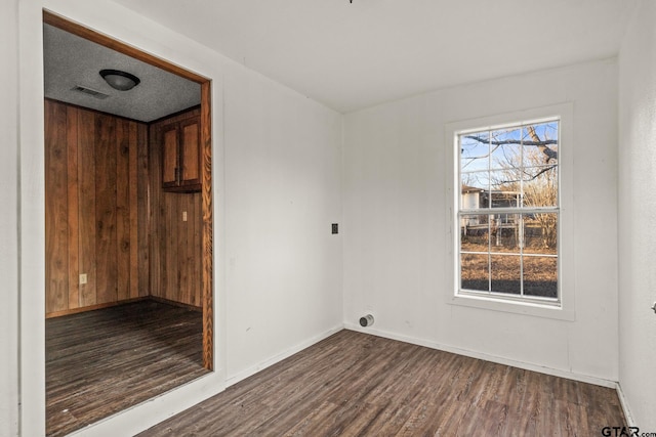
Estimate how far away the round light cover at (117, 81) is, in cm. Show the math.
Opposite edges: (98, 72), (138, 85)
True span ≈ 38.7 cm
Span in pixels = √((138 − 98)² + (85 − 72)²) = 42 px
Focal length ≈ 350 px
Depth = focal length × true span ÷ span in pixels = 350 × 38.7 ÷ 42 = 322.5 cm
